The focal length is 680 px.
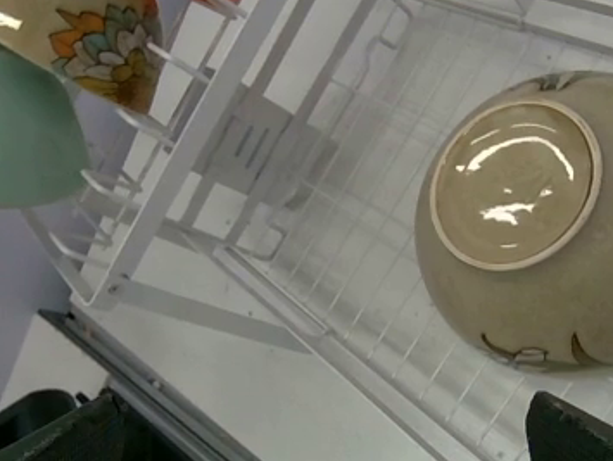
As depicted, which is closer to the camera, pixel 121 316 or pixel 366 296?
pixel 366 296

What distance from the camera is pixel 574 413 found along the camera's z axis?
12.3 centimetres

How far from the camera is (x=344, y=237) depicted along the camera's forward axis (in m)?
0.588

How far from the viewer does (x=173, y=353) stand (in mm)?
695

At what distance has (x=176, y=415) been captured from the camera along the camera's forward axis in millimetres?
662

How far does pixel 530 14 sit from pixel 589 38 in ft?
0.166

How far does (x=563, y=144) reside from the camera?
0.337m

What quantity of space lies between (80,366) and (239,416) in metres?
0.259

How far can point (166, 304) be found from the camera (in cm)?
39.0

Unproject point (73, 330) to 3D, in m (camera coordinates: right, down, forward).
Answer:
(-0.281, 0.122, 0.821)

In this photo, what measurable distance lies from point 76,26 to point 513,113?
21.8 centimetres

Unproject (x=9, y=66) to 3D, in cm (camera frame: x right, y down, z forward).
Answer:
(-14.4, -7.9, 34.4)

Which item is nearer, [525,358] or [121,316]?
[525,358]

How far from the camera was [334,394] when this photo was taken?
1.792 ft

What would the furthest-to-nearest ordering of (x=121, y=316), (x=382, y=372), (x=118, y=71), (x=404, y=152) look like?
(x=121, y=316)
(x=404, y=152)
(x=382, y=372)
(x=118, y=71)

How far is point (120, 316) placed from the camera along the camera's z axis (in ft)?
2.538

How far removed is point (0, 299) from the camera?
2.746ft

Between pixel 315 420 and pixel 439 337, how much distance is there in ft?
0.433

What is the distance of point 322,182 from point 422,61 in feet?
0.439

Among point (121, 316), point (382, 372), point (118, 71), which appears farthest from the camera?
point (121, 316)

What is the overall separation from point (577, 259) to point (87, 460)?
0.879ft

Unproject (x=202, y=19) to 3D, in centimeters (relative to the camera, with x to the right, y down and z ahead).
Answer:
(-12.2, -24.7, 84.2)

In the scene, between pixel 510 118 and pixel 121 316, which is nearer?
pixel 510 118
